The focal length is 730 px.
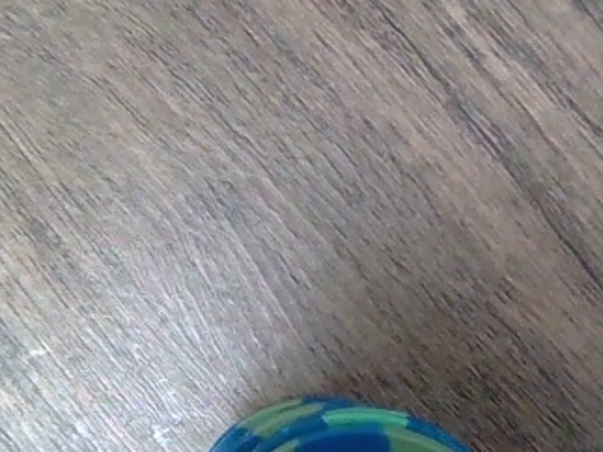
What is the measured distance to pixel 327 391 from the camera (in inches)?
4.23

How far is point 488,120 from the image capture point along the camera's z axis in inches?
4.04

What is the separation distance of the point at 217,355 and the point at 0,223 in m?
0.039

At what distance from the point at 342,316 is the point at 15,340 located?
0.166 feet

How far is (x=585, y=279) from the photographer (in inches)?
3.98

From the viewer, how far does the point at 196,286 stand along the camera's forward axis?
0.361ft

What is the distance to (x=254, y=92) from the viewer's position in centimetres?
10.8

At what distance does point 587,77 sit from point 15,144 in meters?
0.085

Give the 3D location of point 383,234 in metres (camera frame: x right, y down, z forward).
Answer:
(0.012, 0.001, 0.105)

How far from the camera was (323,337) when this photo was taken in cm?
10.7

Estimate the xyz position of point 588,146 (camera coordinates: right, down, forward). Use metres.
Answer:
(0.041, -0.011, 0.101)

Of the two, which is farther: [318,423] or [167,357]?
[167,357]

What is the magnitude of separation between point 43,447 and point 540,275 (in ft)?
0.263

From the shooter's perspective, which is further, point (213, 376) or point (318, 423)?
point (213, 376)

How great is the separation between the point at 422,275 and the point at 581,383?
2.8 cm

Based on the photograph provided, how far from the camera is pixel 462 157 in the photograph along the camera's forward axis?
0.103m

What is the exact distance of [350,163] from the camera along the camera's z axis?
106 mm

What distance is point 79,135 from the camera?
112 mm

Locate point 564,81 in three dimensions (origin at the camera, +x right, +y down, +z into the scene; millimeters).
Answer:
(37, -20, 101)
